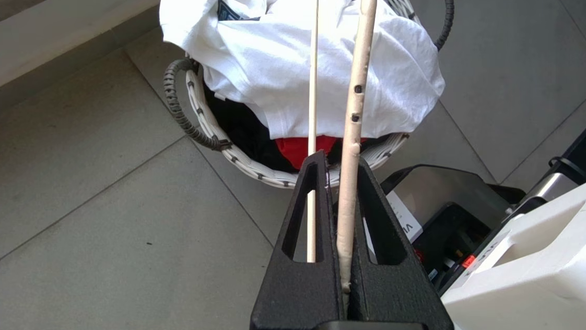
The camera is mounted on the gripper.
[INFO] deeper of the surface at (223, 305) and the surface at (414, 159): the surface at (414, 159)
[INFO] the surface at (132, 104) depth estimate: 0.78 metres
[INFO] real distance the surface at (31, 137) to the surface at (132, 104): 0.21 metres
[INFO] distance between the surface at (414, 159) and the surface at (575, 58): 0.71 metres
